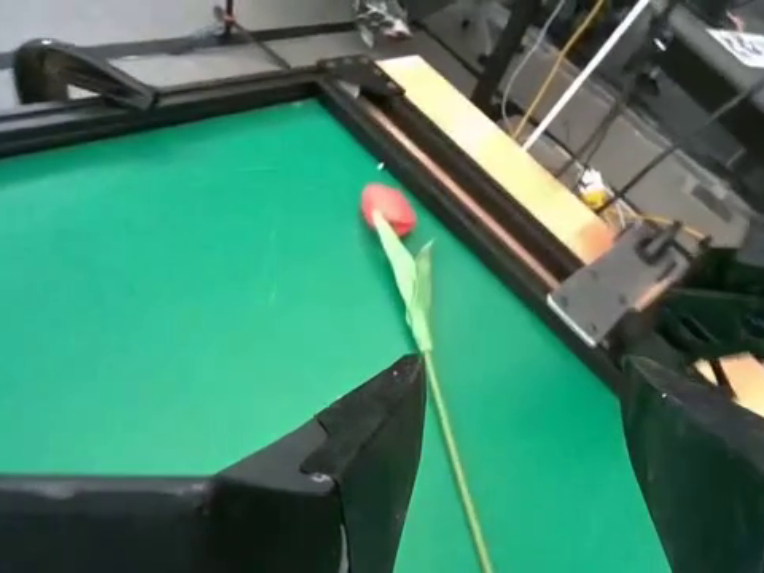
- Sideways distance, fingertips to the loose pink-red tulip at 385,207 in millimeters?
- 68 mm to the left
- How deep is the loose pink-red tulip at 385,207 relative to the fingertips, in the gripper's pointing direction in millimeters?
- 289 mm
